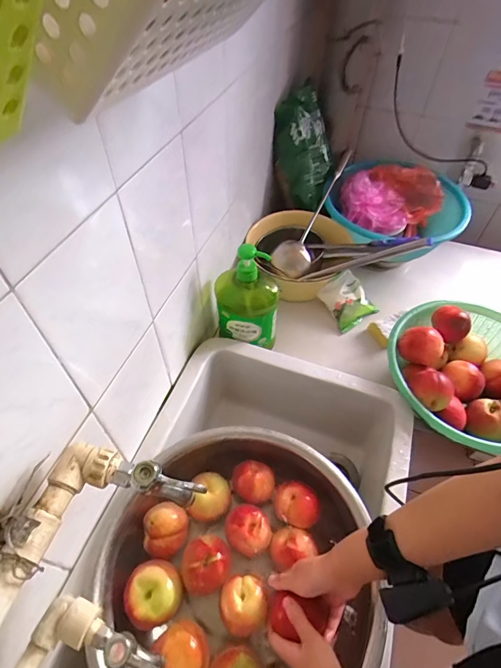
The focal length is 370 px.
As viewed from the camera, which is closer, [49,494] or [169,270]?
[49,494]

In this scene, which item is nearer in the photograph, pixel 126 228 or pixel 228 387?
pixel 126 228

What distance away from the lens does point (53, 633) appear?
37.2 cm

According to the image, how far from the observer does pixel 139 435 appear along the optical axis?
1.901ft

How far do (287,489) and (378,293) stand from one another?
521mm

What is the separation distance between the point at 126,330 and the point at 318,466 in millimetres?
360

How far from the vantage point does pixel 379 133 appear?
39.33 inches

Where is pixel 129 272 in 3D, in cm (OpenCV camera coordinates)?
(-14.4, -7.4, 44.3)

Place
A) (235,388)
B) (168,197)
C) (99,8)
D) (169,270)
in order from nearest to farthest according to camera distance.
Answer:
1. (99,8)
2. (168,197)
3. (169,270)
4. (235,388)

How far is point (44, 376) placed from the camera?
1.151ft

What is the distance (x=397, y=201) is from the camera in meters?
0.94

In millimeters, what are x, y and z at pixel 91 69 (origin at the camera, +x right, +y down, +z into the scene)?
(-77, -127, 179)

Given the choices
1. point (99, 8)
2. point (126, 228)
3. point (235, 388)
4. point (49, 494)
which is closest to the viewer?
point (99, 8)

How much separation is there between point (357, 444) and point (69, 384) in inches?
23.63

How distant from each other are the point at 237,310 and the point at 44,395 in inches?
15.27

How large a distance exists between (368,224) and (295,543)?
0.72m

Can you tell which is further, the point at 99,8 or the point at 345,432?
the point at 345,432

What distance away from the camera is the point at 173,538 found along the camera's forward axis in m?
0.56

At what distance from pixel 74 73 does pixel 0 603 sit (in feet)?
1.21

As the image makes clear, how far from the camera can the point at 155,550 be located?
21.69 inches

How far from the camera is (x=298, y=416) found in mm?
797

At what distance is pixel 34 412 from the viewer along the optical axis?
346 millimetres

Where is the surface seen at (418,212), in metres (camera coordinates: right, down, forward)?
(0.412, -0.299, 0.914)
